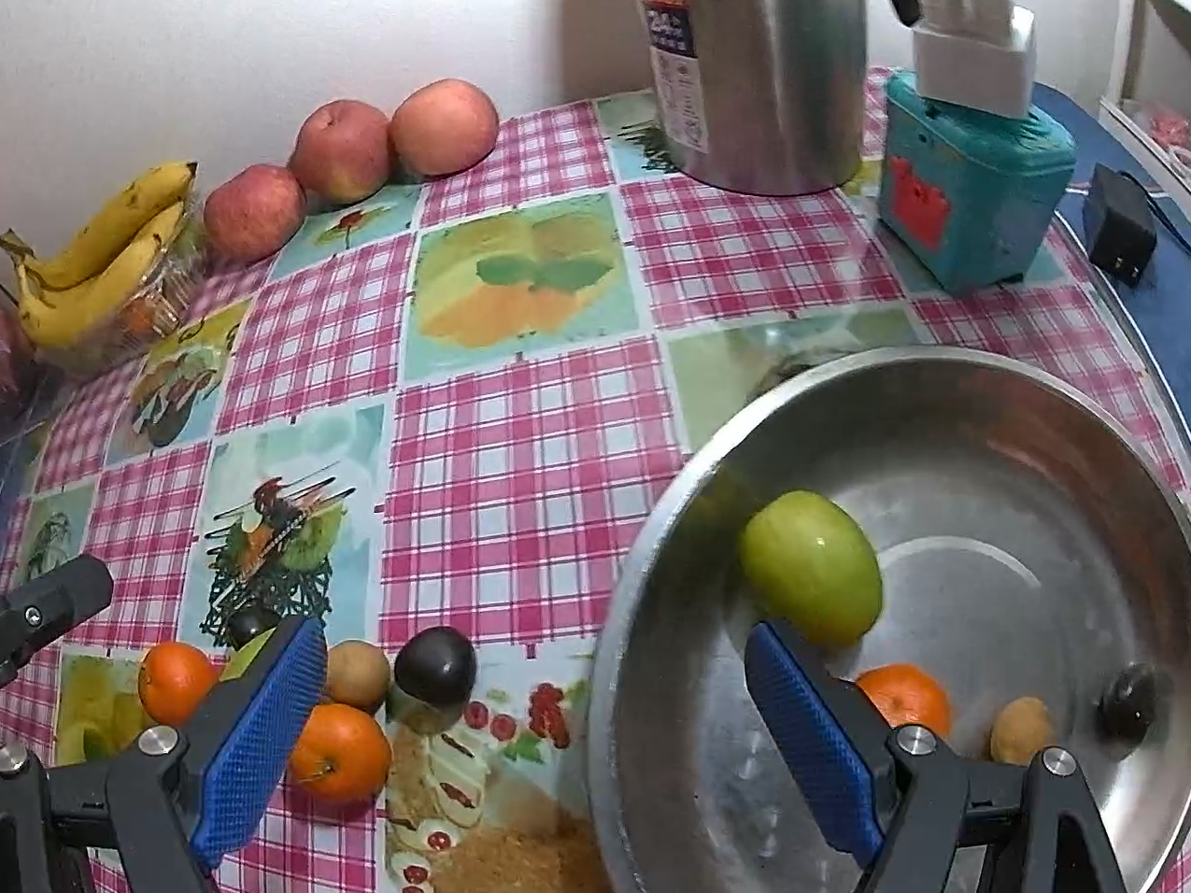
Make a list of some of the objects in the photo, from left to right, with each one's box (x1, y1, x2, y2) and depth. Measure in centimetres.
- yellow banana: [16, 201, 185, 348]; 34.3 cm
- red apple: [203, 163, 305, 264]; 34.9 cm
- red apple: [290, 99, 390, 205]; 34.3 cm
- red apple: [390, 78, 499, 177]; 32.5 cm
- green apple: [739, 490, 883, 649]; 14.6 cm

